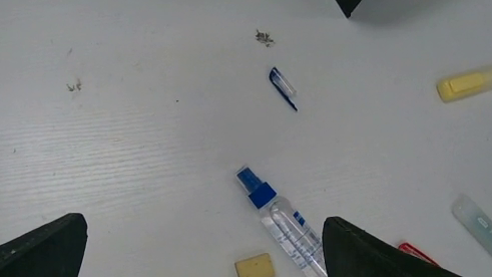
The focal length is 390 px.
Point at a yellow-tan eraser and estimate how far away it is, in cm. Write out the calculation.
Position in the image: (255, 270)
Opposite edges: (237, 275), (272, 265)
Apparent size = sqrt((272 - 237)^2 + (275 - 265)^2) = 36 px
True size: about 3.3 cm
Depth = focal length * true size / apparent size = 390 * 3.3 / 36 = 35.8 cm
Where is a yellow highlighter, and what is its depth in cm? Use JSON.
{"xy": [455, 87], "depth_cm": 41.3}
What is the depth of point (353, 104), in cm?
41.1
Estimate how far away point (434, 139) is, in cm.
41.7
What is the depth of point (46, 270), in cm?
11.7
